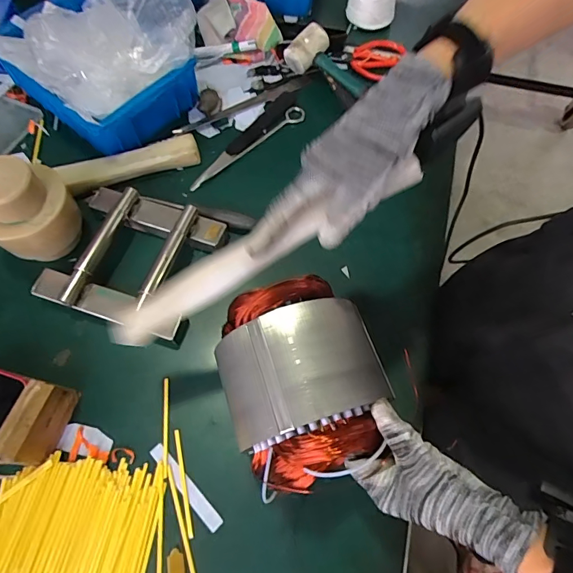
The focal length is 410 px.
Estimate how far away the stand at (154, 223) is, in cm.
54.1
